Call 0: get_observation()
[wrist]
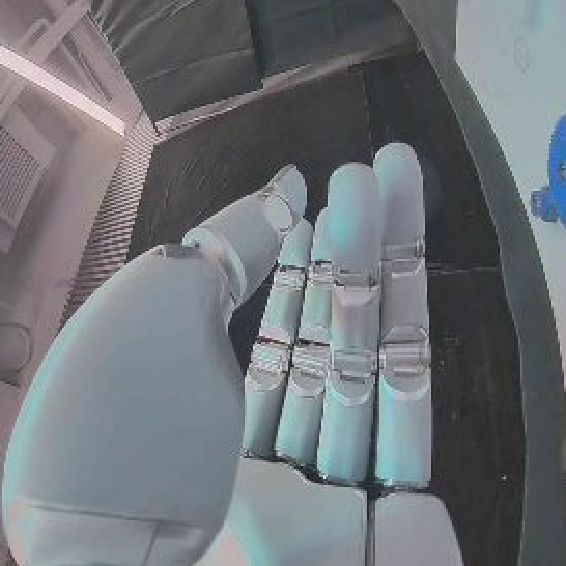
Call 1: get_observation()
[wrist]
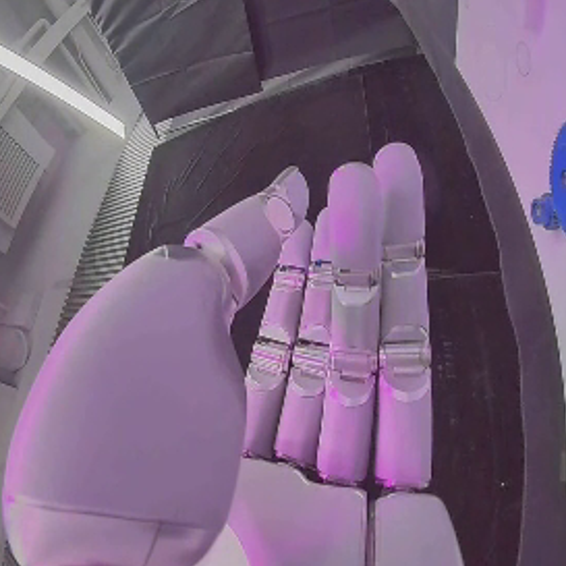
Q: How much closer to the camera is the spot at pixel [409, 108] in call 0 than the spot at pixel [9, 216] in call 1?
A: 55.1 centimeters
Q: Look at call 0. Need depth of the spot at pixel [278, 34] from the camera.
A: 95.9 centimeters
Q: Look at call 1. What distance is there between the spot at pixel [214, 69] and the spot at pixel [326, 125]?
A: 53.5 centimeters
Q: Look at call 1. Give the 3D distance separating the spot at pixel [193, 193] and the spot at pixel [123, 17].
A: 69.2 centimeters
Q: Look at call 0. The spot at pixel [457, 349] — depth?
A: 60.9 centimeters
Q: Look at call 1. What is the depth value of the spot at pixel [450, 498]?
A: 51.0 centimeters
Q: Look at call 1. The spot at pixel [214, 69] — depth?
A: 105.1 centimeters
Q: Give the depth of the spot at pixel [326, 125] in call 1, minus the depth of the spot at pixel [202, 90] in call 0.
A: -23.4 centimeters
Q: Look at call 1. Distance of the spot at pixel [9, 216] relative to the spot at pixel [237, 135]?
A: 175.0 centimeters
